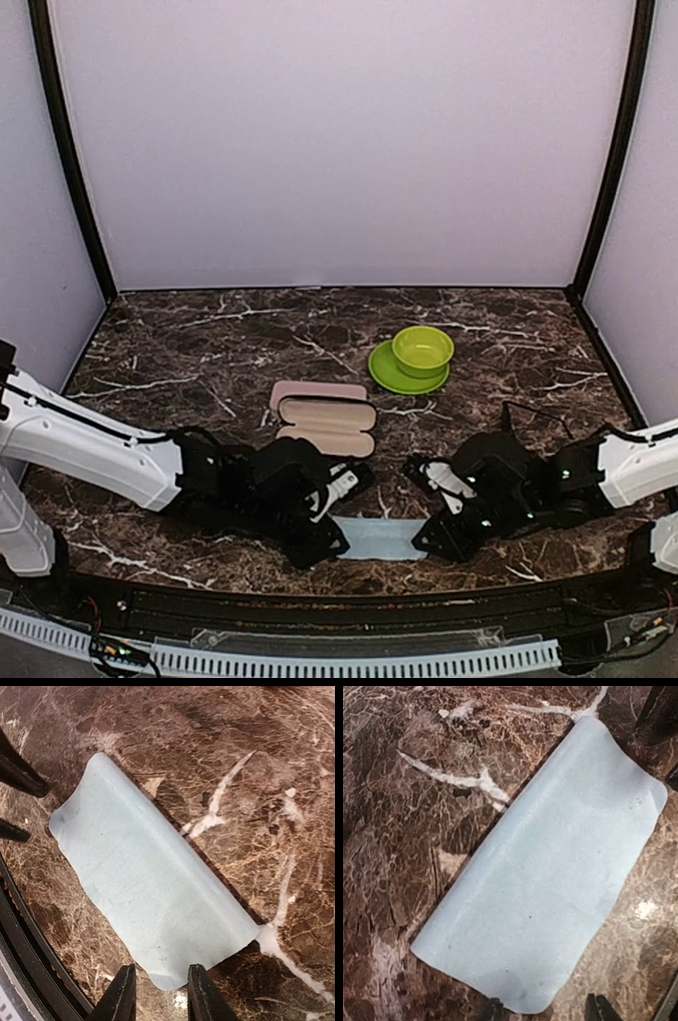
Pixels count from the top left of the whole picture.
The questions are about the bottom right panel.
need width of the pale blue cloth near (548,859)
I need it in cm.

It measures about 6.5cm.

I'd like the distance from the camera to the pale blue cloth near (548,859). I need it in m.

Roughly 0.134m from the viewpoint.

